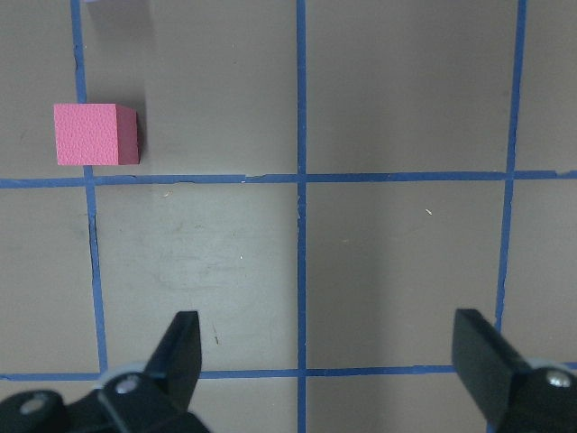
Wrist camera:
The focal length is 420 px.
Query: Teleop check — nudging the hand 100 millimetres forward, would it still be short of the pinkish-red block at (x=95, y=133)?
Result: Yes.
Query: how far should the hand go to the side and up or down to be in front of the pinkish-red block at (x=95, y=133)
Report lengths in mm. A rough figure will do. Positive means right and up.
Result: (-213, 64)
